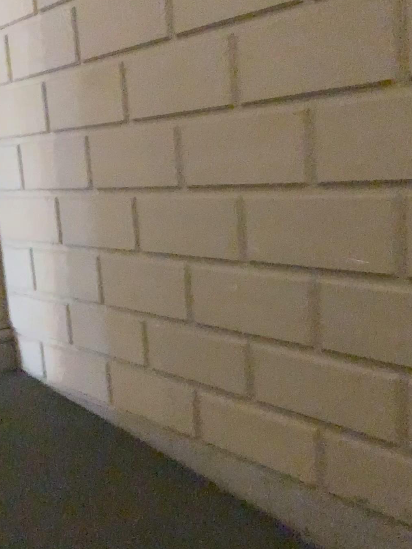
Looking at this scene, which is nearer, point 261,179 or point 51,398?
point 261,179

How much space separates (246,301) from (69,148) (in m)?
1.34

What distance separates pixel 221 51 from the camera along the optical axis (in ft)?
7.67

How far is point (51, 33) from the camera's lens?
3.18 meters

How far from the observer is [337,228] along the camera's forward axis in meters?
2.08

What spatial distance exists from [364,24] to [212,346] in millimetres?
1352

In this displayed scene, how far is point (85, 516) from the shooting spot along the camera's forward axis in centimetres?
249

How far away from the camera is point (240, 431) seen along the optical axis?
8.57 ft

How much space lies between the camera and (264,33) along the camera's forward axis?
2.18 m

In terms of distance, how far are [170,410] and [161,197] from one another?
0.96 metres

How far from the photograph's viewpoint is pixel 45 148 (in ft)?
11.1

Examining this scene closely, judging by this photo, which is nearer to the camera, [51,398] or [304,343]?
[304,343]

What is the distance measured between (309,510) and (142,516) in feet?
2.11

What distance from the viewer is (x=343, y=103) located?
1982 mm

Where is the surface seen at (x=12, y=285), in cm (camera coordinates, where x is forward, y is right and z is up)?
(395, -117, -7)

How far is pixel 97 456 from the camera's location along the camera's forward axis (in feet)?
9.67

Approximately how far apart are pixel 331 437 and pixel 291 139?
1.04m

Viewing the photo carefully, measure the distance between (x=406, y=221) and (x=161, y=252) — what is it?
1205 mm

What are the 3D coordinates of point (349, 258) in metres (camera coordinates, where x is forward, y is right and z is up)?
(2.06, 0.46, 0.05)

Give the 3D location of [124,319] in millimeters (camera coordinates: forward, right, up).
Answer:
(3093, -388, -214)
